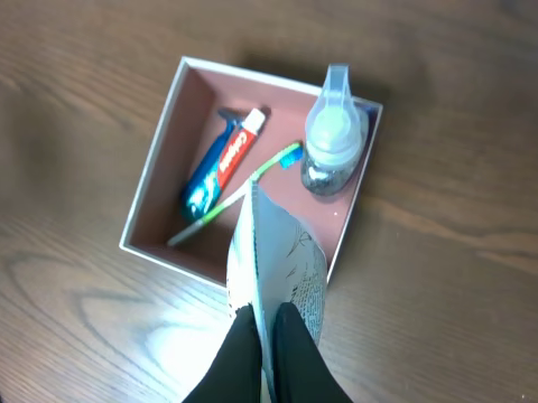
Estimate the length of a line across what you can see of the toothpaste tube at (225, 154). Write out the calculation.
Physical size ≈ 14.3 cm
Endpoints: (187, 217), (254, 108)
Size in pixels = √((254 - 187)² + (217 - 108)²) = 128 px
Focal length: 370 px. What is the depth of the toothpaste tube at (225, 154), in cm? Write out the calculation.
Depth = focal length · physical size / size in pixels = 370 · 14.3 / 128 = 41.3 cm
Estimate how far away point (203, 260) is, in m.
0.408
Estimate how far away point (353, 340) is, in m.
0.378
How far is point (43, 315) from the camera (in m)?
0.452
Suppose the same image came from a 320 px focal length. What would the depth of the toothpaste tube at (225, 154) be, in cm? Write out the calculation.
Depth = focal length · physical size / size in pixels = 320 · 14.3 / 128 = 35.8 cm
